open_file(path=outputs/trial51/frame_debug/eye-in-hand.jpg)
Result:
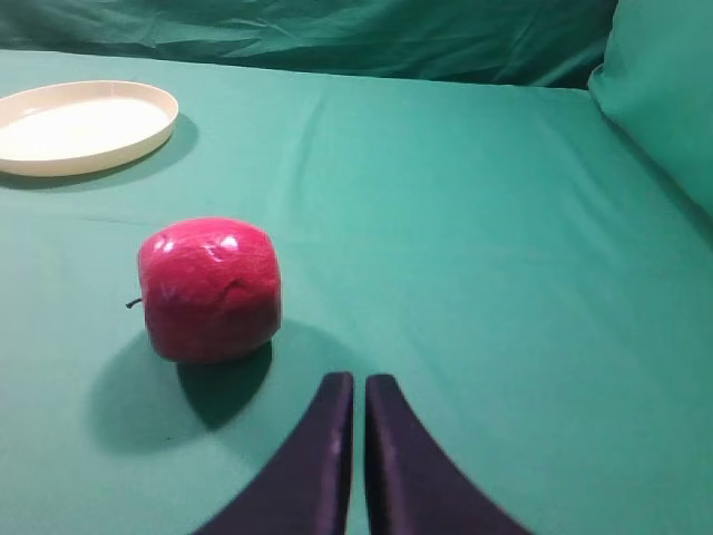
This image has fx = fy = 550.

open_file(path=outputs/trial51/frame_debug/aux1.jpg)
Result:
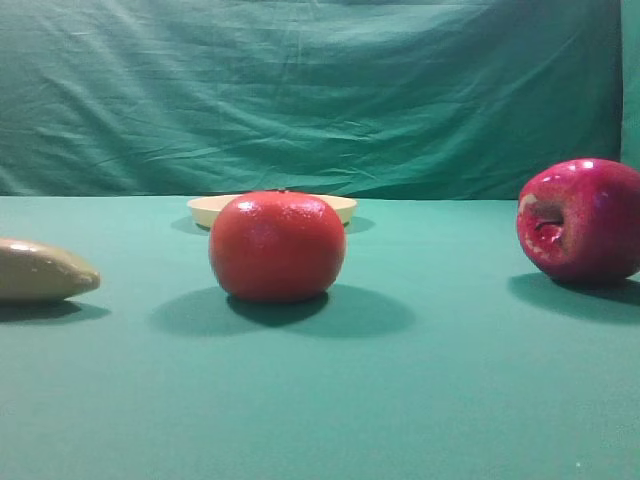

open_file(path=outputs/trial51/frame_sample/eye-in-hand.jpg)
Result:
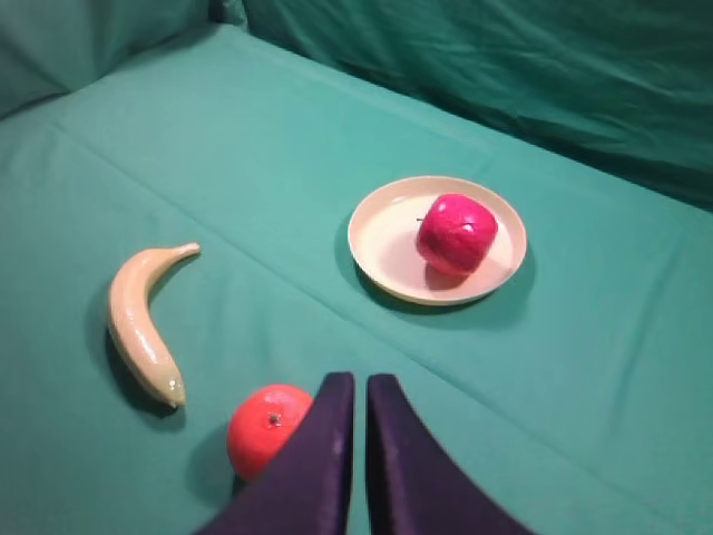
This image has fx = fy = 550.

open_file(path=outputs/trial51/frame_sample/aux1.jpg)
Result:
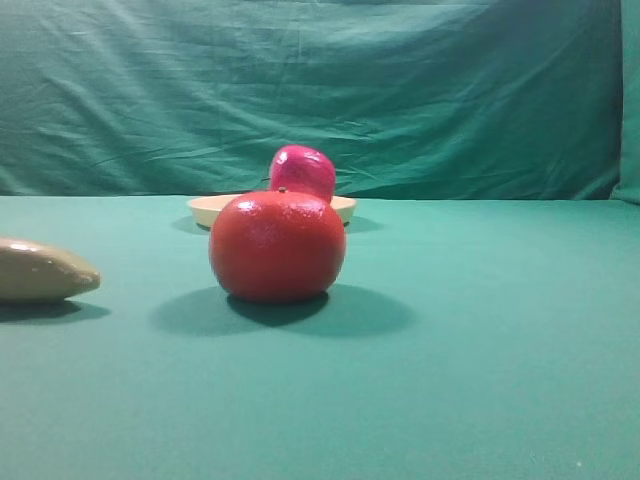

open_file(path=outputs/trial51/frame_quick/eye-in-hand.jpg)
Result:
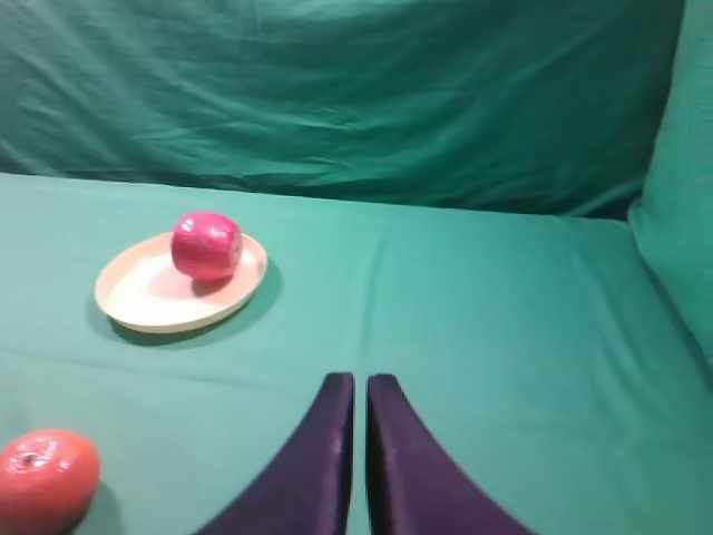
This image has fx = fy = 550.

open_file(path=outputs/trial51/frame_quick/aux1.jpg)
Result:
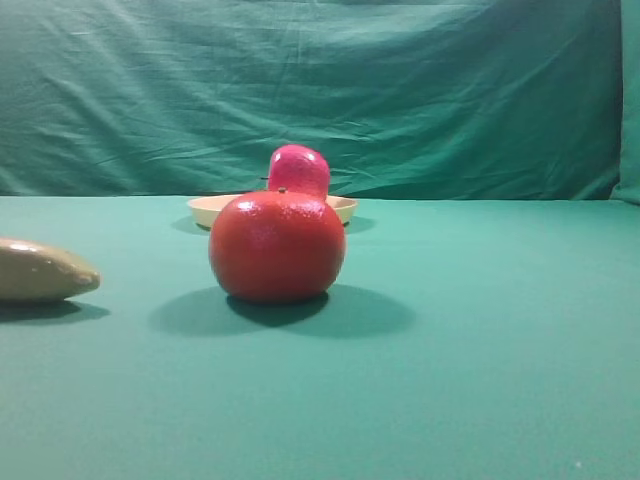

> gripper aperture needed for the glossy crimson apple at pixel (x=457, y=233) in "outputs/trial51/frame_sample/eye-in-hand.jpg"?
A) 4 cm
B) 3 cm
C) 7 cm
C
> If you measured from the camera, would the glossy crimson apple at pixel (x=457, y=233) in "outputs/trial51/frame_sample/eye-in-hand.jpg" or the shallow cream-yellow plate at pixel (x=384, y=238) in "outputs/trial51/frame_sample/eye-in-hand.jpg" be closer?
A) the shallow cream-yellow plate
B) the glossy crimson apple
B
